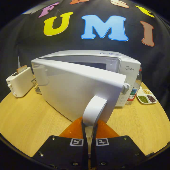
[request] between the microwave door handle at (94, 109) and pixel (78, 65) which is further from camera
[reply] Pixel (78, 65).
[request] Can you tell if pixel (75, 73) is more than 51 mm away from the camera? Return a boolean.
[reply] True
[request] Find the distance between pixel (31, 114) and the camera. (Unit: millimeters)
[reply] Approx. 304 mm.
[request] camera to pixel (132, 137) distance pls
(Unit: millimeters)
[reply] Approx. 182 mm.
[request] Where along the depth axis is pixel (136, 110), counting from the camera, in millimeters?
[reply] Approx. 295 mm.
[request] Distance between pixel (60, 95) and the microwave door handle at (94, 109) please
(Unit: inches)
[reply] Approx. 4.9 in.
